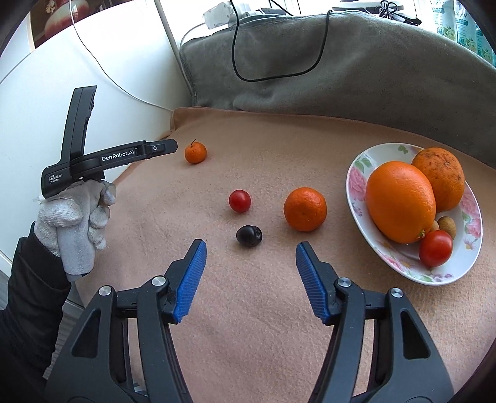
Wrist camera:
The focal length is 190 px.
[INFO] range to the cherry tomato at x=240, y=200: 0.204 m
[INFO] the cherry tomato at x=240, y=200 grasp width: 0.024 m
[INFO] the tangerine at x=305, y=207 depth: 0.160 m
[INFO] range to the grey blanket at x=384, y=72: 0.164 m
